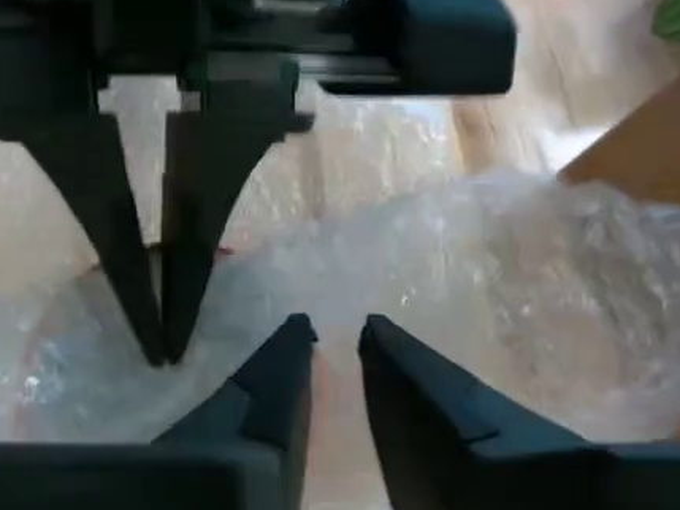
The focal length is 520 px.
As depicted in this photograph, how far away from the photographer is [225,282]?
0.22 m

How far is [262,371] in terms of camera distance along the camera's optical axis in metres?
0.08

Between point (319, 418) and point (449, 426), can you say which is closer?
point (449, 426)

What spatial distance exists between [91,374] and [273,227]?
0.10 metres

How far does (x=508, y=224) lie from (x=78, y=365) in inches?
8.44

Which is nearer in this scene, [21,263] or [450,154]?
[21,263]

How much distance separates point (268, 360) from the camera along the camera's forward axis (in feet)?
0.26

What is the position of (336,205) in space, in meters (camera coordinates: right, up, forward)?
(-0.002, 0.025, 0.255)

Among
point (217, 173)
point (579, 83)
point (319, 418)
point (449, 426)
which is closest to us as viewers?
point (449, 426)

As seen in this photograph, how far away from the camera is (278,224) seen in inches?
9.60

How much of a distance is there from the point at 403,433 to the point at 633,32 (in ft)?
1.29

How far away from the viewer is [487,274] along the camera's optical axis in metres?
0.26

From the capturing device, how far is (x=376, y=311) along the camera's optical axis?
0.784ft

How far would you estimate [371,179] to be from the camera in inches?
10.46

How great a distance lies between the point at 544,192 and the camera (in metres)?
0.29

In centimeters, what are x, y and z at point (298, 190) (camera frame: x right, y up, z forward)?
(-2.1, 3.2, 25.4)

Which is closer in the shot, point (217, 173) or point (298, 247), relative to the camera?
point (217, 173)

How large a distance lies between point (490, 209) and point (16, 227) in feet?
0.75

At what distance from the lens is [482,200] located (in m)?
0.28

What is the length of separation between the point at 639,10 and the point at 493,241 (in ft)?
0.80

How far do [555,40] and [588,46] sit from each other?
2.5 centimetres

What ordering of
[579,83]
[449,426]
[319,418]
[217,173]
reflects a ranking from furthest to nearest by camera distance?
[579,83] → [319,418] → [217,173] → [449,426]

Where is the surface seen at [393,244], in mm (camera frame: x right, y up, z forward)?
(26, 5, 253)
